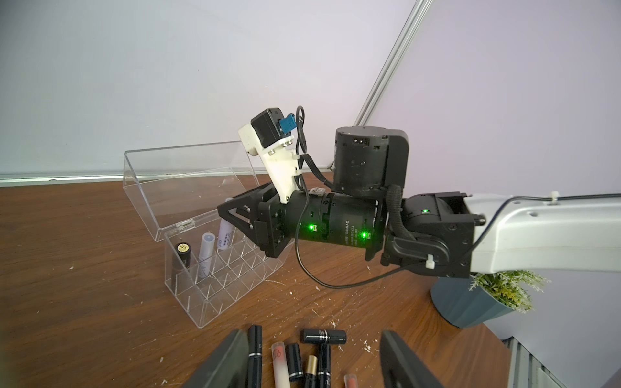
What forward advance puts the fingertips level with the white tube at (208,241)? Tell me briefly. Around 200 mm forward.
What left-right shift would put the TCP in line with the white tube at (208,241)? Tell me briefly. Estimate: 148 mm to the left.
